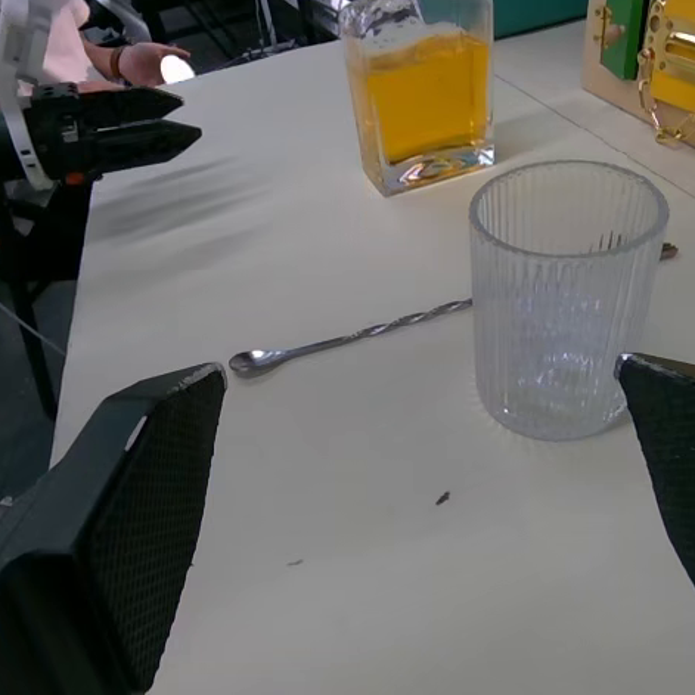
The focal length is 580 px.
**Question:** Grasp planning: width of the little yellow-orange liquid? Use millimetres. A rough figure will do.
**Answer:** 90 mm

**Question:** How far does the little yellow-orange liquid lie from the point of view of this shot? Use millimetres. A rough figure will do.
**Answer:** 380 mm

